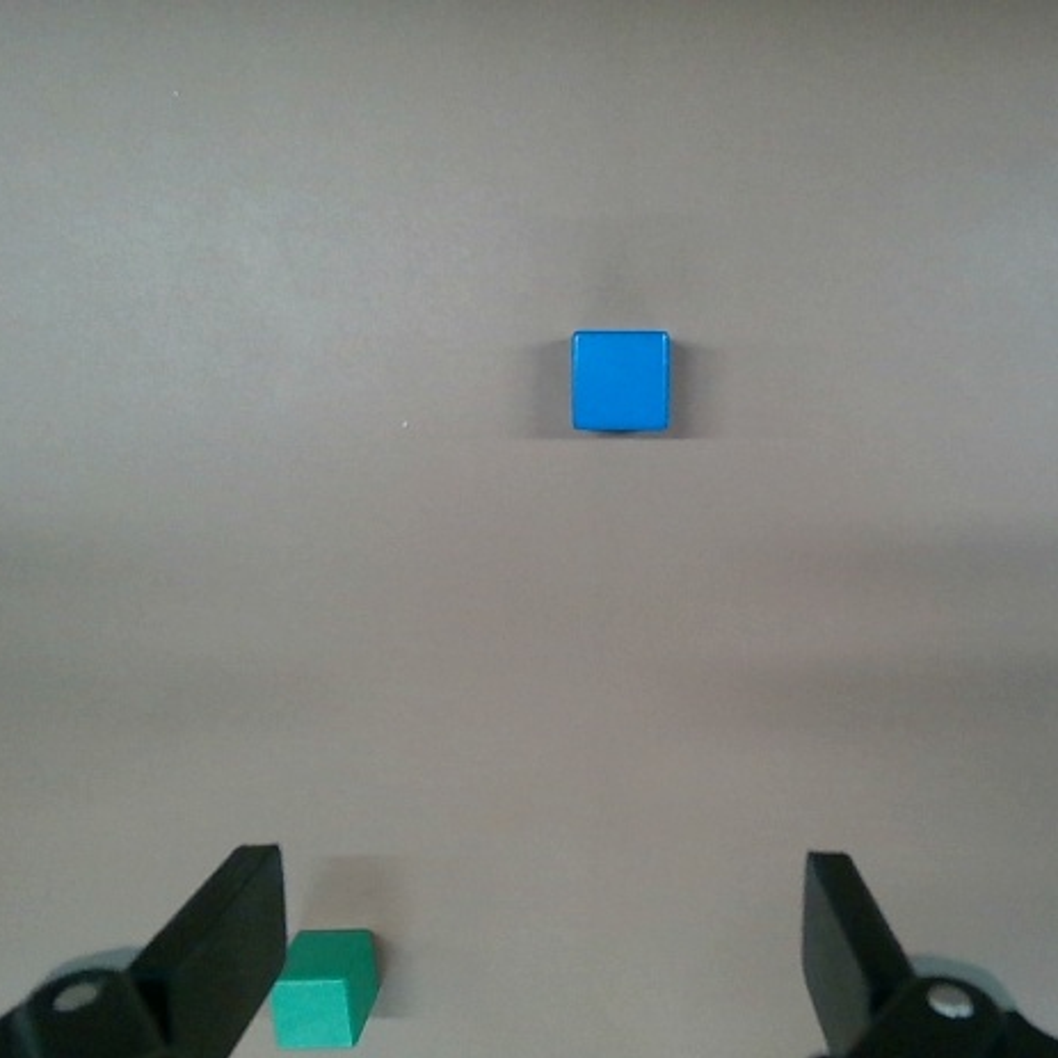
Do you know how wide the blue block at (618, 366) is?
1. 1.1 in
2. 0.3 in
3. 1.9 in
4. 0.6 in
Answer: 3
